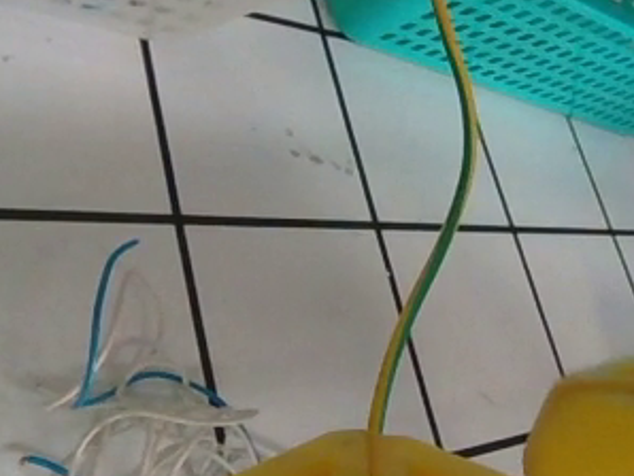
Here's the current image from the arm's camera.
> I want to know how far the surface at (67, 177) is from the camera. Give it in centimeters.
28 cm
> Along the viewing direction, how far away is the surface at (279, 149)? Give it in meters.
0.35 m
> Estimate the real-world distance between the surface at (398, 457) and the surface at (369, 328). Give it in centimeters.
26 cm
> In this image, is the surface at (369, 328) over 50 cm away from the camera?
no
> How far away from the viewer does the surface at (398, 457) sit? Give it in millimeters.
86 mm
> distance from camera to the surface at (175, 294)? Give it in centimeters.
29 cm
